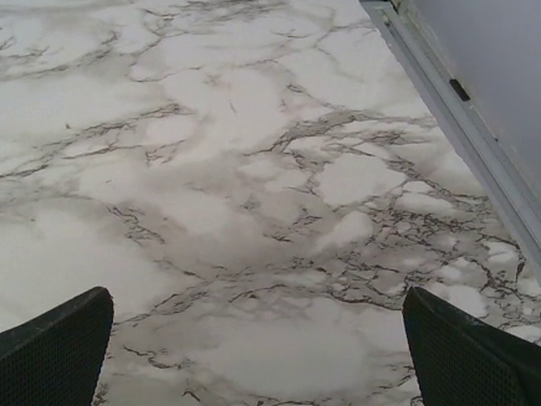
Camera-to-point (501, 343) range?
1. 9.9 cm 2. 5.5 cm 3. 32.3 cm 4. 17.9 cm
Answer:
1
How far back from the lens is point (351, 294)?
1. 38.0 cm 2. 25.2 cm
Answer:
2
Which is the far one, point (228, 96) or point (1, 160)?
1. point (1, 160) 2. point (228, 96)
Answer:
2
